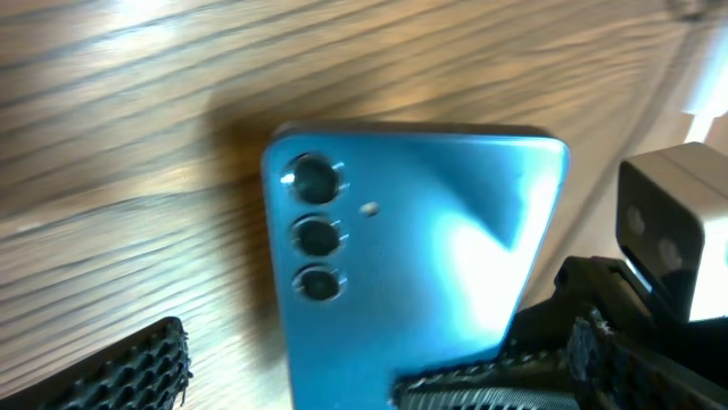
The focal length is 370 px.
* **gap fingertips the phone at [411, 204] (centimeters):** 3.6
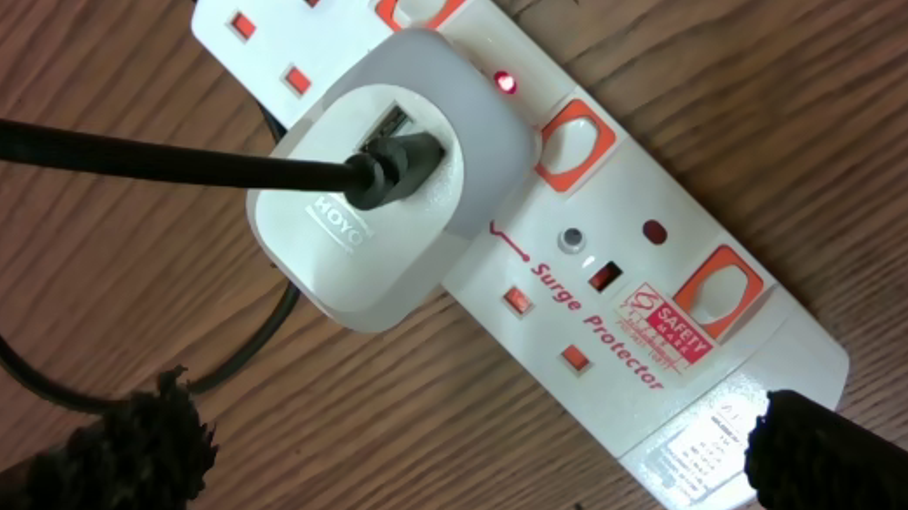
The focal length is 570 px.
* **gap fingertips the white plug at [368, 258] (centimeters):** 4.5
